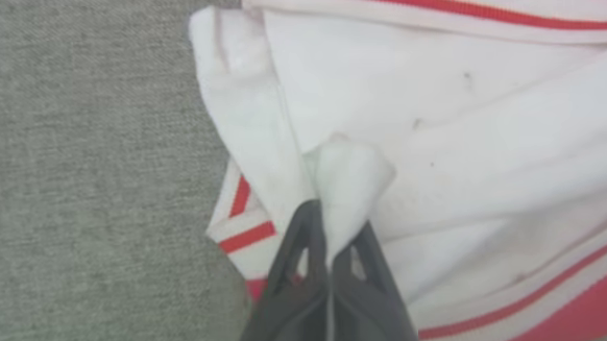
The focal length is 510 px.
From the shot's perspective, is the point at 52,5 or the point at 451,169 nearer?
the point at 451,169

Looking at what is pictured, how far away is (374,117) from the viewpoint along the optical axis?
12.8 cm

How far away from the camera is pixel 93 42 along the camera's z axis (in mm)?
144

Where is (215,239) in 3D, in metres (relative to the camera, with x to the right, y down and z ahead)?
(-0.023, 0.018, 0.135)

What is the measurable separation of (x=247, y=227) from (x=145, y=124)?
1.54 inches

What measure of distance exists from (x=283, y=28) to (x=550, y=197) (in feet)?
0.26

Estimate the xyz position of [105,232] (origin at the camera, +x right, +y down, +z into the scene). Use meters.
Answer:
(-0.050, 0.016, 0.135)

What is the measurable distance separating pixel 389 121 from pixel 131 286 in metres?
0.08

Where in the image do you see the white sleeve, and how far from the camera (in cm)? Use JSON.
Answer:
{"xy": [477, 122], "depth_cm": 12.3}

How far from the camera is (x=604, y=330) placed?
13.7cm

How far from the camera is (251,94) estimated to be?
0.13 m

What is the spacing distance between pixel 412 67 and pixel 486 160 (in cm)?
3.2

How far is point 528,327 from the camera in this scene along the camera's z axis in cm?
13.2

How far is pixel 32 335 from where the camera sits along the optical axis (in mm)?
130

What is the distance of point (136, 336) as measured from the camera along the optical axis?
0.13m

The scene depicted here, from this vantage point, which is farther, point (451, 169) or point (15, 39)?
point (15, 39)

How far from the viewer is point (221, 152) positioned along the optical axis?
13.9 centimetres
